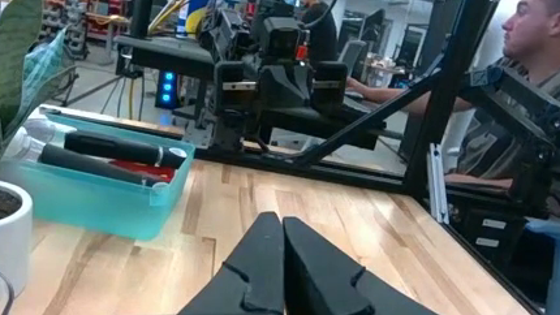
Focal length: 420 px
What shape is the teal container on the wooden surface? It is roughly rectangular with an open top.
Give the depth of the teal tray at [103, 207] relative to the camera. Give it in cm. 43.4 centimeters
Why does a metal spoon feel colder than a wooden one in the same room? Metal conducts heat away from your hand faster than wood does.
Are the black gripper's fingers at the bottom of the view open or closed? Closed together
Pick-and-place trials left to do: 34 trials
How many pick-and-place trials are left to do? 34 trials
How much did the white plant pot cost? Can't tell from the photo
